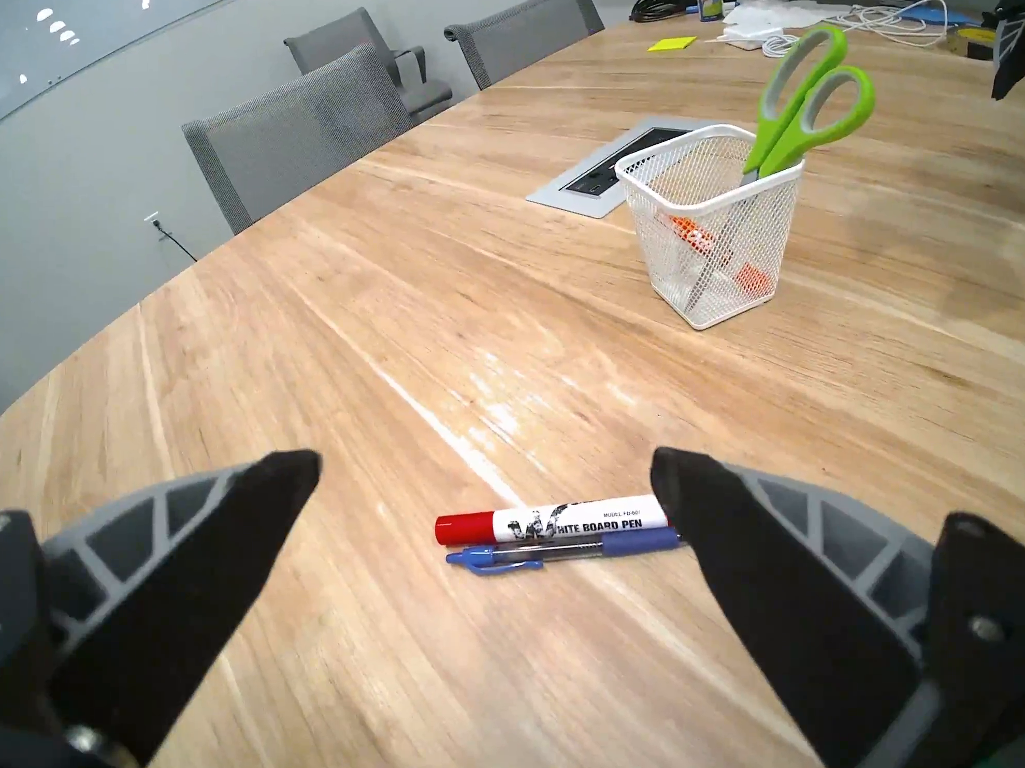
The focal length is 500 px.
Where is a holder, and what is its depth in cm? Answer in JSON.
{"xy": [710, 236], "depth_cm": 30.1}
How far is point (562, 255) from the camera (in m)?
0.487
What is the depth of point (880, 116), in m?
0.520
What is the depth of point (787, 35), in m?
0.786
